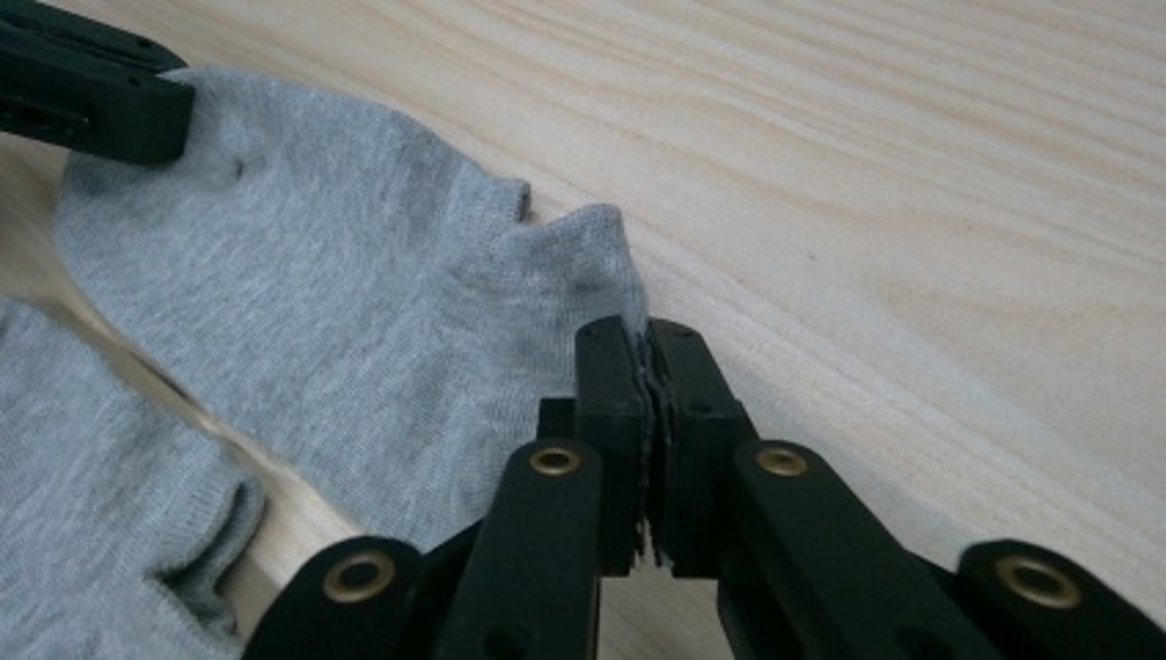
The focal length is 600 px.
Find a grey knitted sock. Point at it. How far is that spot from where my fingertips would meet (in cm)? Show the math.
Where the fingertips would meet: pixel (629, 364), depth ~ 11.2 cm
Grey knitted sock: pixel (317, 262), depth ~ 13.3 cm
Ahead = object depth - fingertip depth = 13.3 - 11.2 = 2.1 cm
Right of the fingertips ~ -6.8 cm
Down from the fingertips ~ -2.1 cm
Distance = sqrt(ahead**2 + right**2 + down**2) = sqrt(2.1**2 + (-6.8)**2 + (-2.1)**2) = 7.4 cm
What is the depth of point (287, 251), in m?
0.137
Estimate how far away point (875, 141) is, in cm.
13.8
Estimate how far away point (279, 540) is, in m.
0.119
